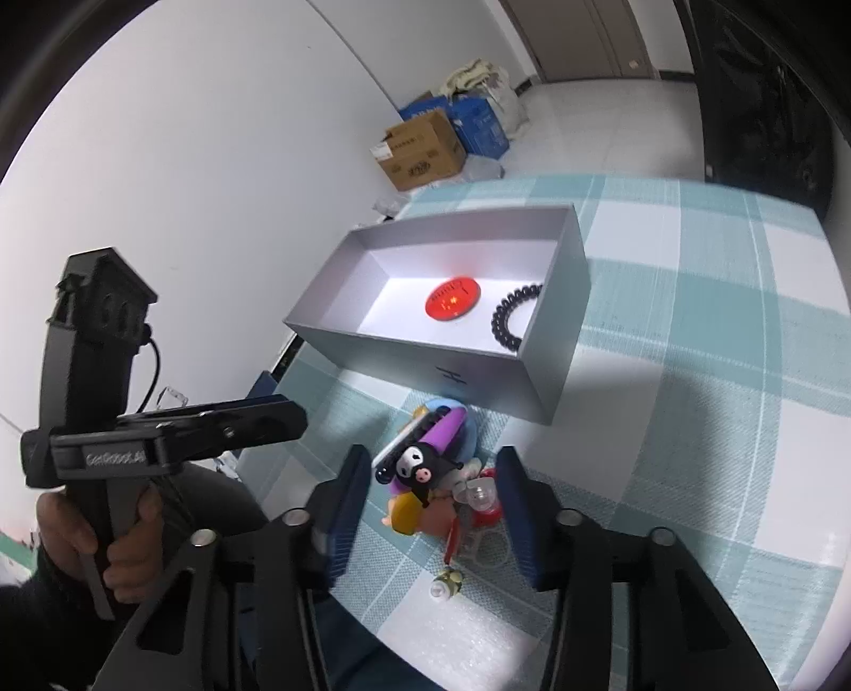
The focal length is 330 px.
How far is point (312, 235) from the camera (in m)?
0.99
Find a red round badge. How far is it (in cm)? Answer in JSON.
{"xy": [453, 298], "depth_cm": 22.7}
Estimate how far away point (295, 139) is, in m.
0.81
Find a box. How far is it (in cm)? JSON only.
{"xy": [420, 150], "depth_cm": 92.5}
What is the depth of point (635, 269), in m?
0.17
